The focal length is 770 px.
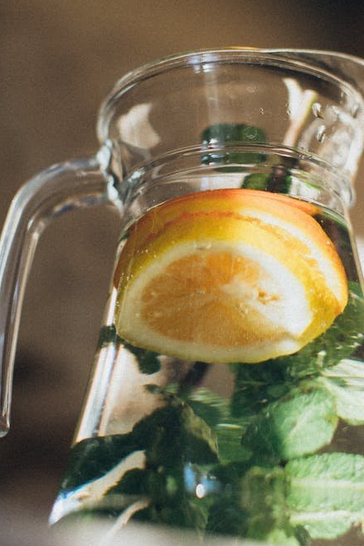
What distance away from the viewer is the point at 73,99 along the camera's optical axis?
616 mm

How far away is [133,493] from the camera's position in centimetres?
25

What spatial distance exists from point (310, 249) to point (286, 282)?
0.02m

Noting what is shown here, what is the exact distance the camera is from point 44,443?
529 mm

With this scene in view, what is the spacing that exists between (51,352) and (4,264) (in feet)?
0.72

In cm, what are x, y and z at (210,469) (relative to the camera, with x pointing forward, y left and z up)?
(24, -1, -6)

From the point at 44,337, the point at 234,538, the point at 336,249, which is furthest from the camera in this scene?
the point at 44,337

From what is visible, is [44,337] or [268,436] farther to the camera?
[44,337]

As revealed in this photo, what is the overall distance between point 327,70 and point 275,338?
4.9 inches

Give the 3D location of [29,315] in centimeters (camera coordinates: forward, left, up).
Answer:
(56, 11, -3)

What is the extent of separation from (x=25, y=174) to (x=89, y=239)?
2.7 inches

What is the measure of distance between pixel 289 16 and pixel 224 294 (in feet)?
1.89

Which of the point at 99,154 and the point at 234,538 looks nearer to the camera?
the point at 234,538

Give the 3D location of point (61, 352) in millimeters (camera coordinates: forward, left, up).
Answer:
(555, 86, -56)

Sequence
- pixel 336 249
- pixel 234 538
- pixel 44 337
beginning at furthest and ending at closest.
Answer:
pixel 44 337 > pixel 336 249 > pixel 234 538

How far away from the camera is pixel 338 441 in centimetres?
26

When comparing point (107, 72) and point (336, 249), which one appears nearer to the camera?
point (336, 249)

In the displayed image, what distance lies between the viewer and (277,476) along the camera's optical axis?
0.24 meters

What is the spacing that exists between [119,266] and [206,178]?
0.16 feet

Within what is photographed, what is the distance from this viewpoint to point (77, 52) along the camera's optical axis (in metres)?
0.62

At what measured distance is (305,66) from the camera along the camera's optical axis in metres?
0.31

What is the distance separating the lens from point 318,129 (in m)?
0.31

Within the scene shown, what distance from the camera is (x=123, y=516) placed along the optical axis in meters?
0.25
